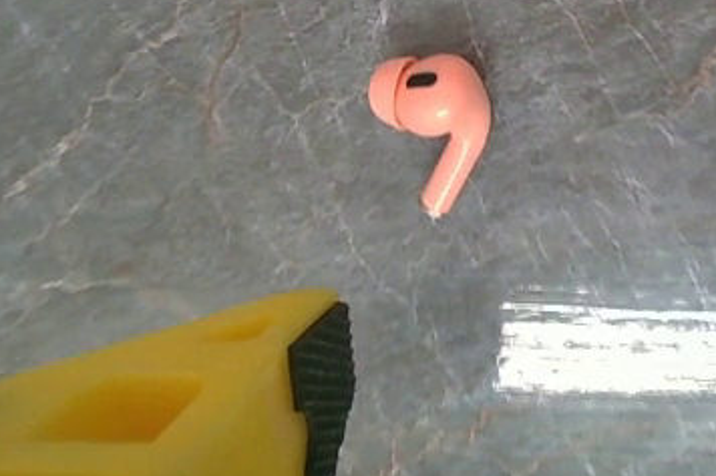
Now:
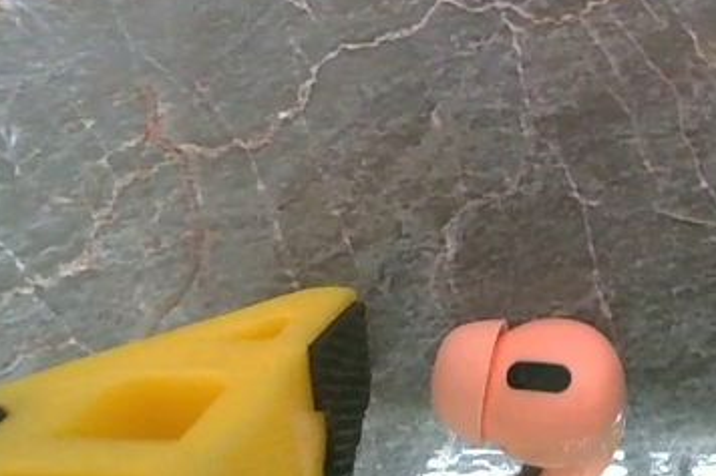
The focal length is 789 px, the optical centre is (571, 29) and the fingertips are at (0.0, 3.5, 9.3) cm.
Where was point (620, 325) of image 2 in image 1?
[489, 63]
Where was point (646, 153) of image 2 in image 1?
out of view
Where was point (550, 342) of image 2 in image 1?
[435, 63]
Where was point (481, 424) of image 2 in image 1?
[394, 112]
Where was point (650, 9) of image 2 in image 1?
out of view
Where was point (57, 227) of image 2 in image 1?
[157, 11]
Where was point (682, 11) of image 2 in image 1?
out of view
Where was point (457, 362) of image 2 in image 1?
[380, 80]
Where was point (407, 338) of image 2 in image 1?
[362, 75]
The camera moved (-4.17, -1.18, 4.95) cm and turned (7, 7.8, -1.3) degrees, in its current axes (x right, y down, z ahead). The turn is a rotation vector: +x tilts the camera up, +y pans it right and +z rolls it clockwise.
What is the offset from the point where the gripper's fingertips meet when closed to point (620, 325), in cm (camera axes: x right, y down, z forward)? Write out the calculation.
Same point in image 1: (489, 63)
Lens distortion: small
Corrected for the turn = (489, 63) rotated by (-7, -7.8, 1.3) degrees = (374, 160)
Parallax in x = 374 − 620 = -246 px
Pixels from centre = 374 − 571 = -197 px
Depth = (focal length × move right − pixels from centre × move ahead) / parallax = (789 × (-4.17) − (-197) × 4.95) / (-246) = (-3290.13 − (-975.15)) / (-246) = -2314.98 / (-246) = 9.4 cm
Right of the camera = (x − centre x) × depth / focal length = (620 − 571) × 9.4 / 789 = 0.6 cm
Down from the camera = (y − centre y) × depth / focal length = (325 − 29) × 9.4 / 789 = 3.5 cm
Offset = (right, down, depth) − fingertips = (0.6, 3.5, 9.4) − (0.0, 3.5, 9.3) = (0.6, 0.0, 0.1) cm
Between the fingers? yes
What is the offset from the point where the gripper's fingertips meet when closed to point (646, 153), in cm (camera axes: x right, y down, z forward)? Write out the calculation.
Same point in image 1: out of view, so can't triangulate
Estimated depth ≈ 9.2 cm
Right of the camera = (x − centre x) × depth / focal length = (646 − 571) × 9.2 / 789 = 0.9 cm
Down from the camera = (y − centre y) × depth / focal length = (153 − 29) × 9.2 / 789 = 1.4 cm
Offset = (right, down, depth) − fingertips = (0.9, 1.4, 9.2) − (0.0, 3.5, 9.3) = (0.9, -2.1, -0.1) cm
Between the fingers? no
